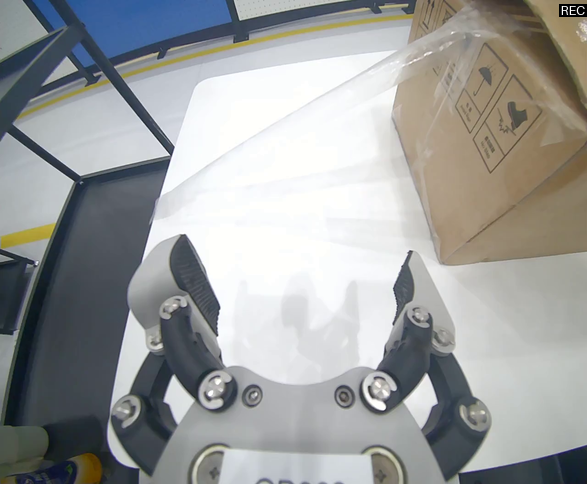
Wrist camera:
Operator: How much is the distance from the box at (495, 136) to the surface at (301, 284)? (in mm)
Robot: 221 mm
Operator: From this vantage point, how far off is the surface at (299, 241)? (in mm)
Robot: 291 mm
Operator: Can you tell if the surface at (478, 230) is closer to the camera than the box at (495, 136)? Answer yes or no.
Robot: no
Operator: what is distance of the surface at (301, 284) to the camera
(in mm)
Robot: 268 mm
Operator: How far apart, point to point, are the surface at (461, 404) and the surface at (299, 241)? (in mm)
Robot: 240 mm
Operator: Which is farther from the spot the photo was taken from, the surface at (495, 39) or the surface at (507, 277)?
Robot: the surface at (507, 277)
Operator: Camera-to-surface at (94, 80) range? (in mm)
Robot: 1887 mm
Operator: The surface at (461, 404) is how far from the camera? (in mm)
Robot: 61 mm
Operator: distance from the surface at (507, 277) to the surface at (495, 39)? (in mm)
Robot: 223 mm
